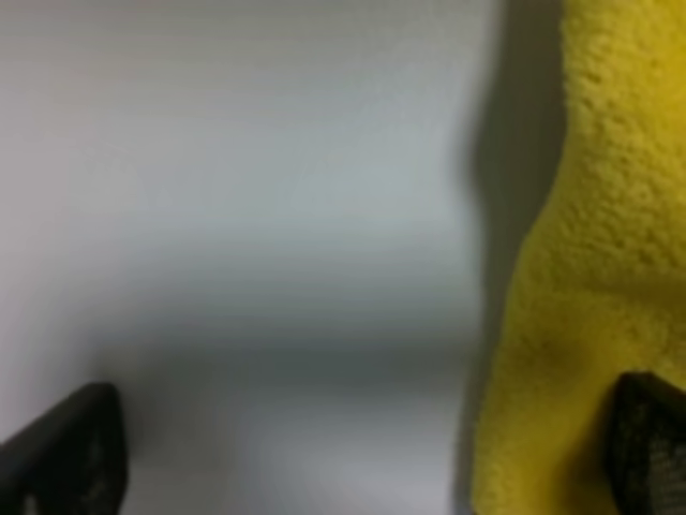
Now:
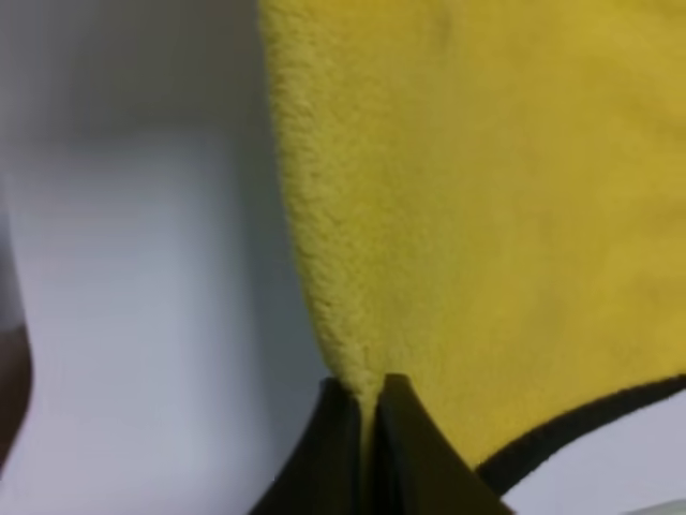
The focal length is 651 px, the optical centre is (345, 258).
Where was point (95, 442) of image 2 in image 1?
out of view
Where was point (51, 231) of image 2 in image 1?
out of view
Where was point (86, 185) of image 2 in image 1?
out of view
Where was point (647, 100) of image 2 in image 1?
out of view
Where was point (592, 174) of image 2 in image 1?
out of view
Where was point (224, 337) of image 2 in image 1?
[121, 341]
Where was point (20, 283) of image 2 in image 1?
out of view
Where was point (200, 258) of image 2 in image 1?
[106, 179]
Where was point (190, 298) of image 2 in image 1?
[67, 252]
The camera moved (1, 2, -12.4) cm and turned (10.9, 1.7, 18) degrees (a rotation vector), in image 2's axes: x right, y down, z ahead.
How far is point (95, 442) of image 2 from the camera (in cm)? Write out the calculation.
In image 1: out of view, so can't triangulate
Depth by eye ≈ 23.3 cm
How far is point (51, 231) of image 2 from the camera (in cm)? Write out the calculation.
In image 1: out of view, so can't triangulate
Depth by eye ≈ 21.8 cm
